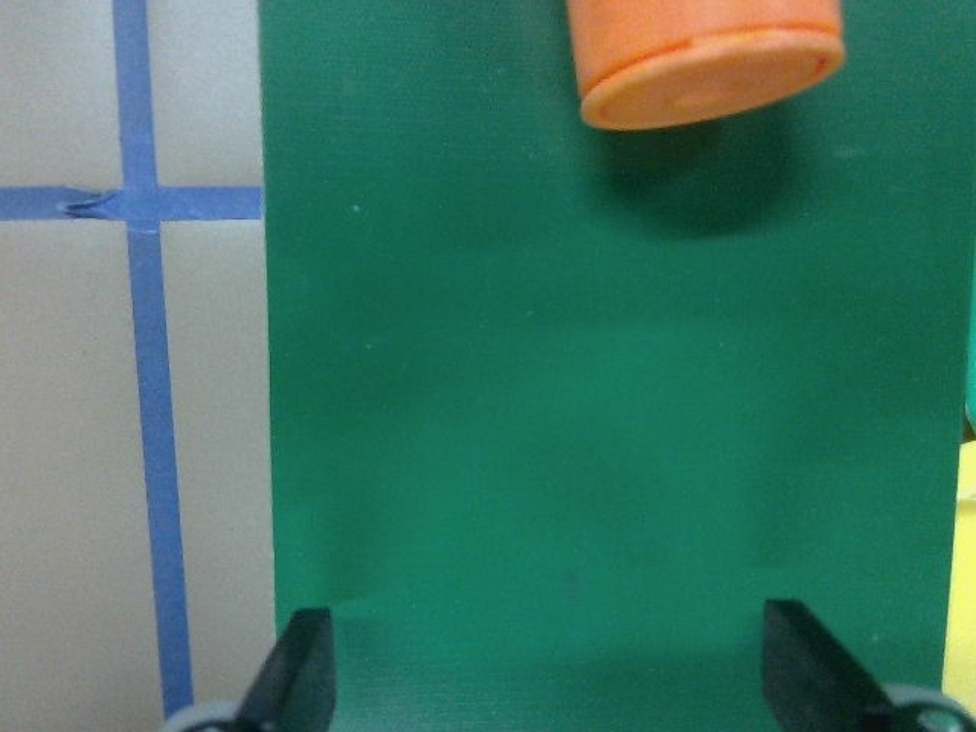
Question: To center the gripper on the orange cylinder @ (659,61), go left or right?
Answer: right

